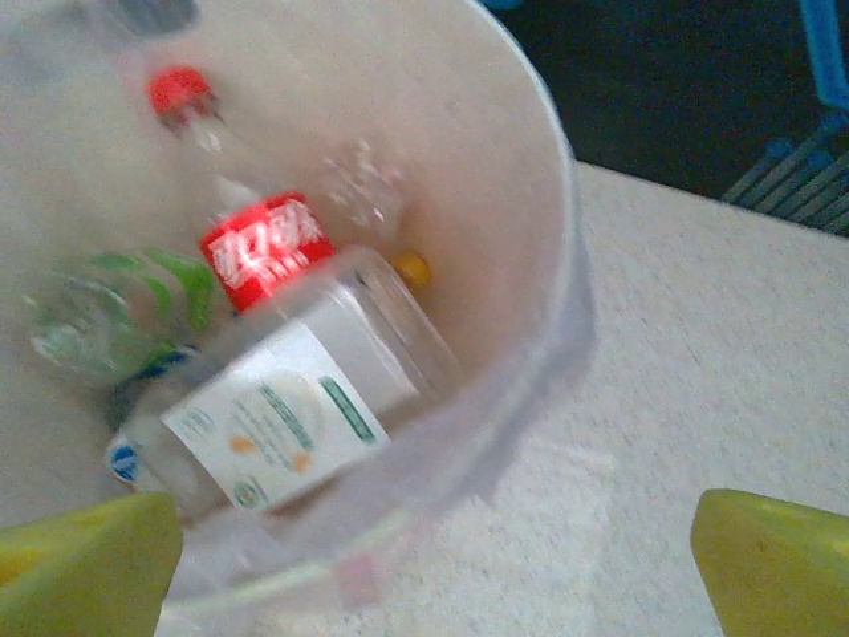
In the photo, does the orange cap at pixel 175,86 appear to the left of the hand?
1: No
2: Yes
2: Yes
Along the line the hand is pointing, how far ahead of the fingertips does the orange cap at pixel 175,86 lie?
1: 10 centimetres
2: 2 centimetres
3: 22 centimetres
4: 5 centimetres
3: 22 centimetres
wrist view, how much up or down to line the jaws with the orange cap at pixel 175,86?
1: 6 centimetres up
2: 6 centimetres down
1: 6 centimetres up
